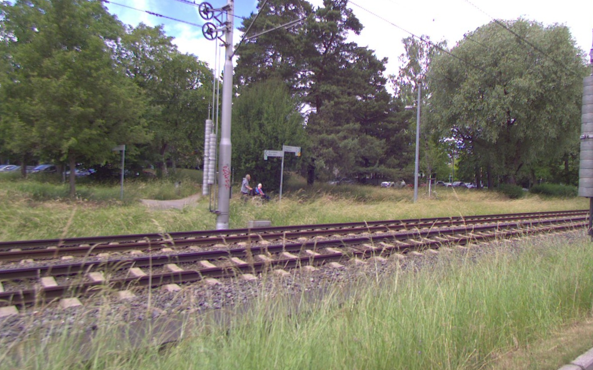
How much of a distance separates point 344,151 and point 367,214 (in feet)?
29.6

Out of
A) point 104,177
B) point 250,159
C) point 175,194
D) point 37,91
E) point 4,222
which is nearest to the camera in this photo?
point 4,222

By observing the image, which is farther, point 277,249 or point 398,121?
point 398,121

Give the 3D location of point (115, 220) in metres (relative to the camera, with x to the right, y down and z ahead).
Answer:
(-5.86, 1.12, 14.34)

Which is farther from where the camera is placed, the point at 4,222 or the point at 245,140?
the point at 245,140

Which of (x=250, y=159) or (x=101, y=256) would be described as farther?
(x=250, y=159)

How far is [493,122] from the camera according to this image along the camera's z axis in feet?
126

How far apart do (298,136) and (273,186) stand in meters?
3.74

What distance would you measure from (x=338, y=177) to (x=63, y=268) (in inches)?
913

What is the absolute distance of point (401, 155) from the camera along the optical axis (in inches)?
1669

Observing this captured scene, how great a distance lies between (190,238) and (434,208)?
678 inches

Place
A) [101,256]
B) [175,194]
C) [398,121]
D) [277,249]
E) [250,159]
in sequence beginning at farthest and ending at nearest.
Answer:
1. [398,121]
2. [175,194]
3. [250,159]
4. [277,249]
5. [101,256]

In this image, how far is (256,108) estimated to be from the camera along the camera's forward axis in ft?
86.6

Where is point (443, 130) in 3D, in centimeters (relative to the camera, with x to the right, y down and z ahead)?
(1580, -561, 4668)

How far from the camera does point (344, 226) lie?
15384mm

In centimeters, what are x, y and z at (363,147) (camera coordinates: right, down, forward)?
(504, -272, 3259)

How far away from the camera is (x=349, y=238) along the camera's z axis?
36.3ft

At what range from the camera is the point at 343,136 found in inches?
1200

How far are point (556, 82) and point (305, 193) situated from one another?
2553 cm

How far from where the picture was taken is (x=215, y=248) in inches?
384

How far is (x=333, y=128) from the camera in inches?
1141

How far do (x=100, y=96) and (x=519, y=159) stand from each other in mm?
39106

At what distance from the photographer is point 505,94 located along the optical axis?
37360 mm
